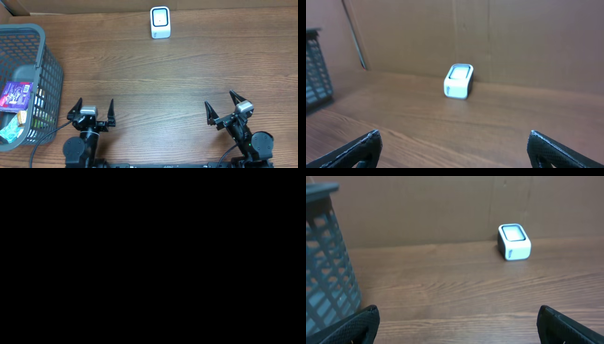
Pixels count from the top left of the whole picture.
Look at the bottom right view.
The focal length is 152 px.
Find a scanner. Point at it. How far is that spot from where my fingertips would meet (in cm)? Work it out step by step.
Where the fingertips would meet: at (454, 314), depth ~ 9.5 cm
Scanner: at (514, 242), depth ~ 51.6 cm
Forward = object depth - fingertip depth = 51.6 - 9.5 = 42.1 cm
Right of the fingertips ~ 20.1 cm
Down from the fingertips ~ -9.6 cm
Total distance = sqrt(forward**2 + right**2 + down**2) = sqrt(42.1**2 + 20.1**2 + (-9.6)**2) = 47.6 cm
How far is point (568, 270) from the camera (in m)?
0.477
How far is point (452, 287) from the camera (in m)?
0.435
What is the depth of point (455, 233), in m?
0.656
